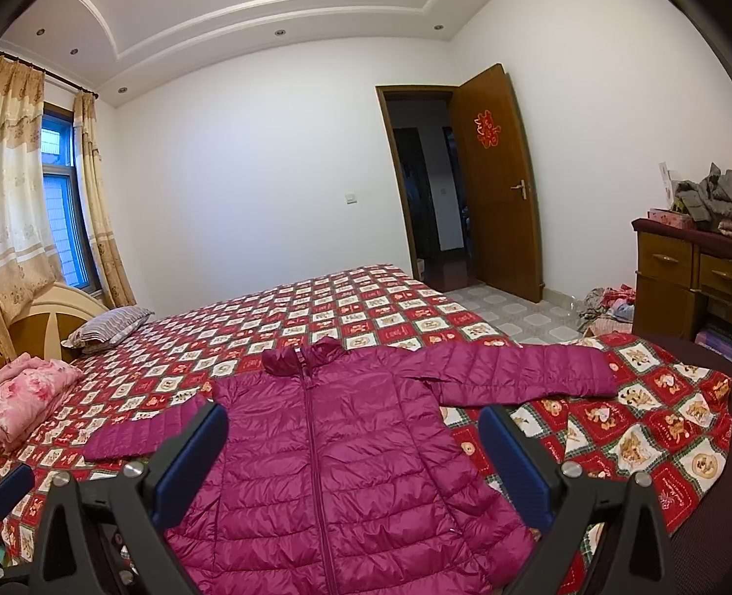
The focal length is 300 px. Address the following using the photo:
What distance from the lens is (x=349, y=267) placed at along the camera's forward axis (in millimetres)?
2621

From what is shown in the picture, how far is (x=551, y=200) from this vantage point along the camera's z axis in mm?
1905

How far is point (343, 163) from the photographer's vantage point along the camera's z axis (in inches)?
94.59

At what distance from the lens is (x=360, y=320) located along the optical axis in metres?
0.924

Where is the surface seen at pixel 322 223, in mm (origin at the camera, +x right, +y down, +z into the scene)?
(-363, -629, 2478)

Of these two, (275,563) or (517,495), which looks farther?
(275,563)

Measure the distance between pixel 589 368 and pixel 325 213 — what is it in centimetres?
234.0

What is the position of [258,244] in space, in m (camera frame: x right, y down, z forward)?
(-0.886, -0.447, 2.368)

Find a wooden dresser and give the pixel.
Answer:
[694, 284]

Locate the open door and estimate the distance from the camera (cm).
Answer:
(498, 181), 234.6 cm

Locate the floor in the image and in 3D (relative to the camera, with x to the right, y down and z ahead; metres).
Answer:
(531, 318), at (1.260, 0.139, 2.034)

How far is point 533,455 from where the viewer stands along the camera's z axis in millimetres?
78

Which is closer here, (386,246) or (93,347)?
(93,347)

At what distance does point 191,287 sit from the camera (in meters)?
2.266

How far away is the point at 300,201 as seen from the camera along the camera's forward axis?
2.386 metres

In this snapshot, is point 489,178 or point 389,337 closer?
point 389,337

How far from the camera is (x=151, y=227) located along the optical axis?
6.708ft

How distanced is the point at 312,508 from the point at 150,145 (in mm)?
2880

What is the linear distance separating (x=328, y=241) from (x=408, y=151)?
95.14 inches

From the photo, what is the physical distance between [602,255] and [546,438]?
1.897 metres
